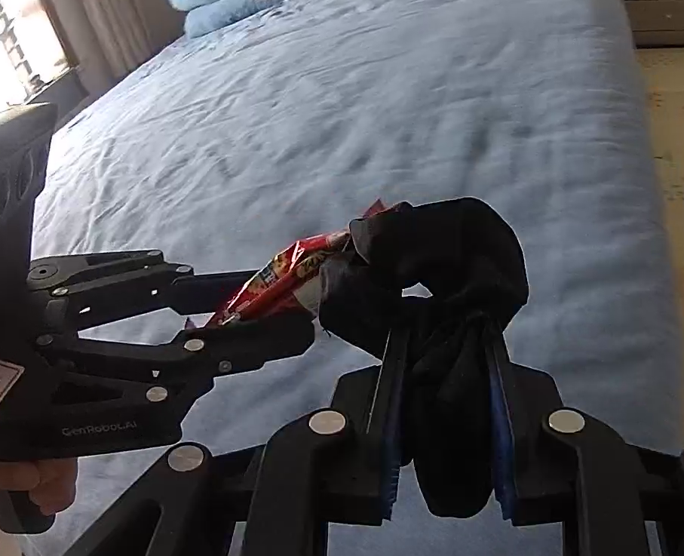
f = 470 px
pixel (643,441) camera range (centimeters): 15.2
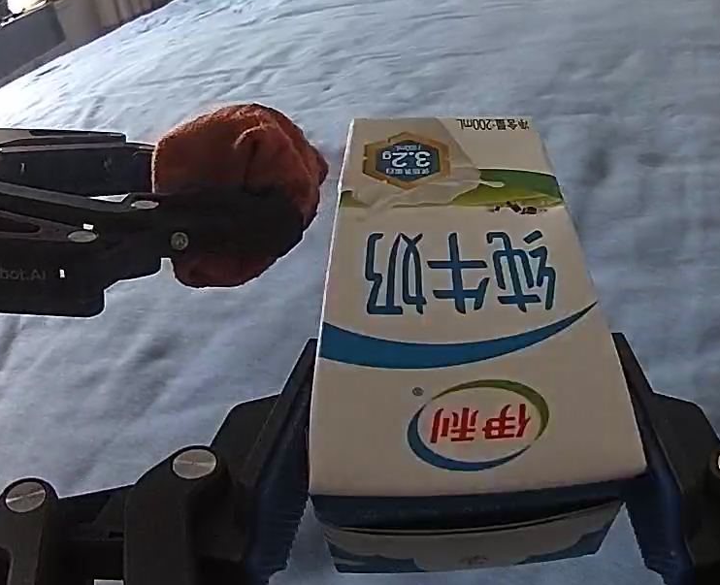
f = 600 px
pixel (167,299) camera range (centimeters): 35.5
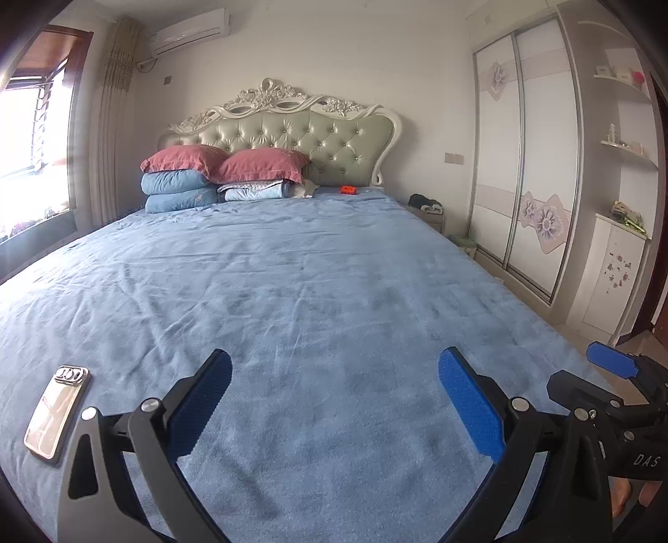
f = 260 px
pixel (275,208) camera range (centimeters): 119.2
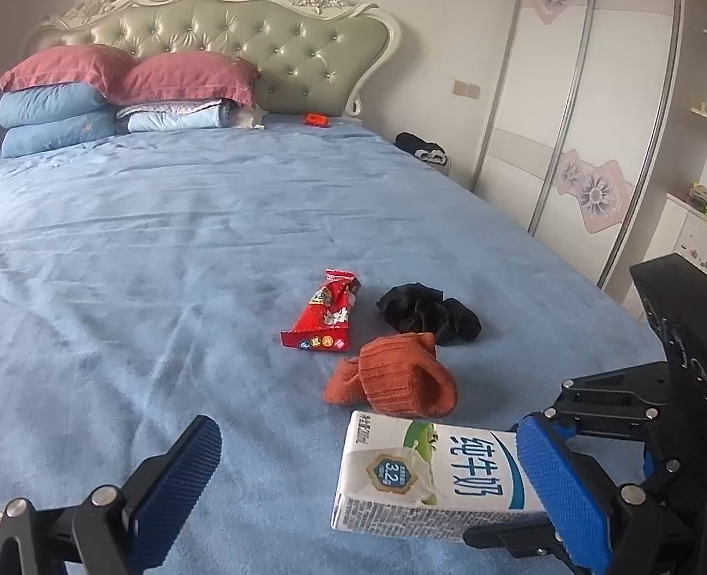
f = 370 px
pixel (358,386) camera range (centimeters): 21.5
